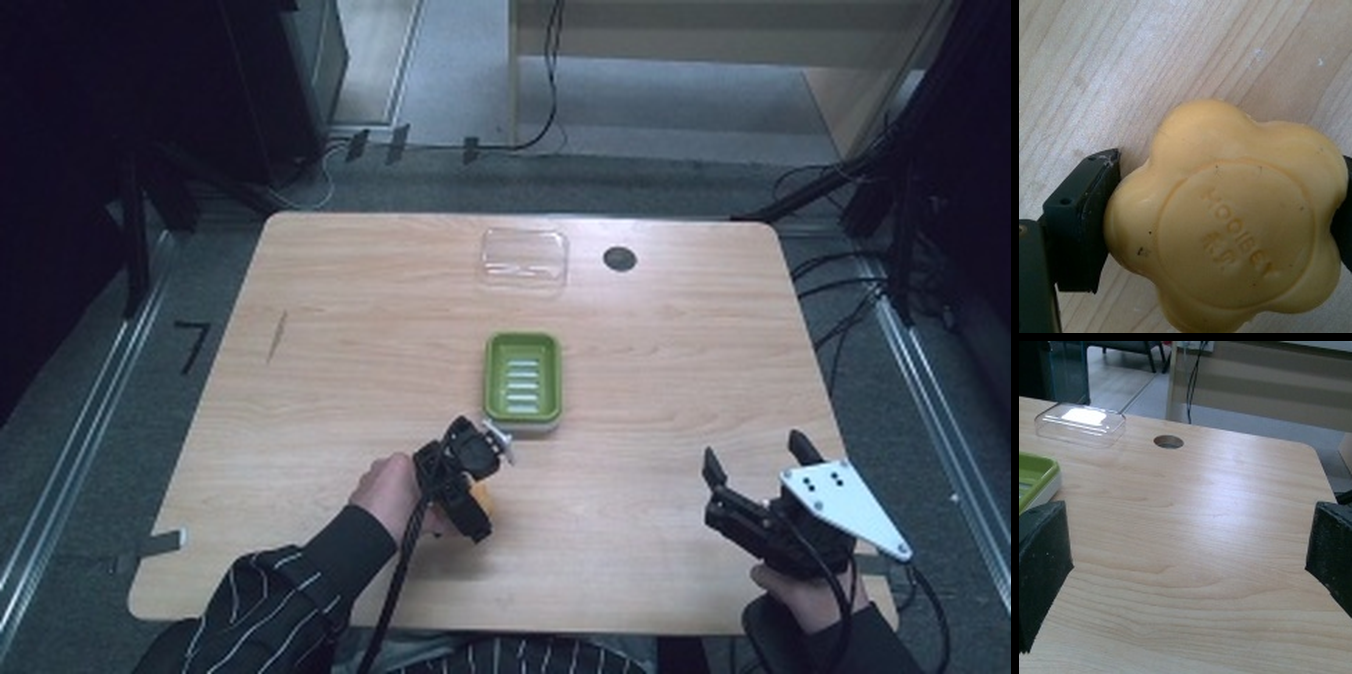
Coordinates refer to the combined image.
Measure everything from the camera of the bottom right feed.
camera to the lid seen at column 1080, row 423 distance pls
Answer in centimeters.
45.6 cm.
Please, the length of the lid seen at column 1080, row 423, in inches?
5.3 in.
